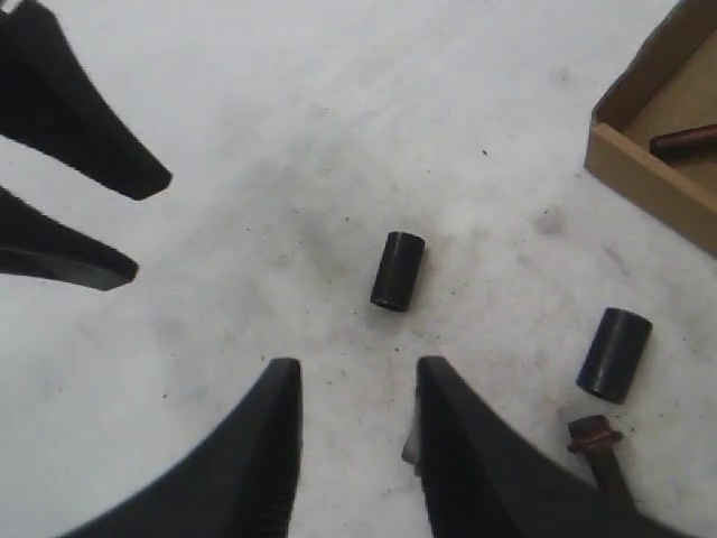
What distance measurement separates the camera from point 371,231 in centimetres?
26.4

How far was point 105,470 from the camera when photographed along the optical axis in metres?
0.26

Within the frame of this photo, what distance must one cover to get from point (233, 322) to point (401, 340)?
0.272 ft

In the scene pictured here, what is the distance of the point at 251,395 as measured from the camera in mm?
97

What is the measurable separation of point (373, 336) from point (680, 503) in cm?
13.0

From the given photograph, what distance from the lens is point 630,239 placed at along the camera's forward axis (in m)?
0.23

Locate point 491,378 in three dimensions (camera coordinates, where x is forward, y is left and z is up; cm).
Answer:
(23.0, -5.5, -5.6)

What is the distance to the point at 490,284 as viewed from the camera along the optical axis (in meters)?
0.24

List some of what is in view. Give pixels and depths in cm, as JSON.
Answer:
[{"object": "cardboard box", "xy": [651, 184], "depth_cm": 21.6}, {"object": "loose sleeve", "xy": [397, 270], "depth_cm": 23.9}]

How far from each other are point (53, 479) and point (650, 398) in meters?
0.27

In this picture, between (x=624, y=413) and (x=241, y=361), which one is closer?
(x=624, y=413)

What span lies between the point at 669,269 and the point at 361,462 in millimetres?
150

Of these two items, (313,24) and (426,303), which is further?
(313,24)

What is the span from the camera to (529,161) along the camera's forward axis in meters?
0.26

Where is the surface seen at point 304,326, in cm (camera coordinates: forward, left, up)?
(25.7, 2.6, -3.9)

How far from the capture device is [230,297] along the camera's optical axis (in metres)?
0.27

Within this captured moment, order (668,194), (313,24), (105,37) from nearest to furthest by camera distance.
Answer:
(668,194)
(313,24)
(105,37)

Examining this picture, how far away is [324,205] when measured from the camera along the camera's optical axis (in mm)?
275
